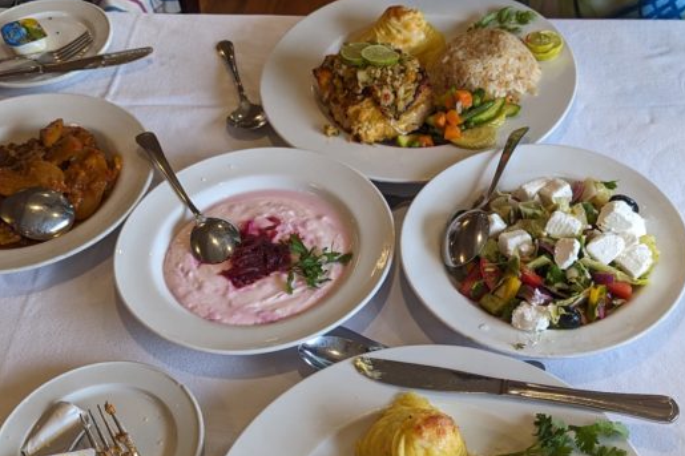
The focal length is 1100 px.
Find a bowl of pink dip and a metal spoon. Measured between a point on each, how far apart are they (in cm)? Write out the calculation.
Bowl of pink dip: at (256, 273), depth ≈ 85.6 cm
Metal spoon: at (12, 209), depth ≈ 88.9 cm
Offset across the image ≈ 20.8 cm
Depth offset = 88.9 - 85.6 = 3.3 cm
Total distance = sqrt(offset across the image^2 + depth offset^2) = sqrt(20.8^2 + 3.3^2) = 21.1 cm
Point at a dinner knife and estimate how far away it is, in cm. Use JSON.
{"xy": [515, 388], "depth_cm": 75.8}
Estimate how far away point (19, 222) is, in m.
0.887
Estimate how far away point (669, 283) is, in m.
0.817
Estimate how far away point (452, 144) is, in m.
0.942
